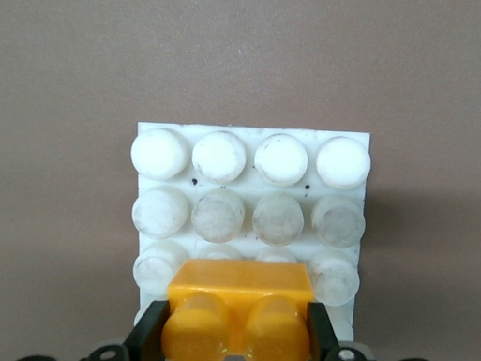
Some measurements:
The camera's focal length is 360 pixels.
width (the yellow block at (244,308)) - 5.2 centimeters
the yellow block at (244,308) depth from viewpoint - 15.1 centimeters
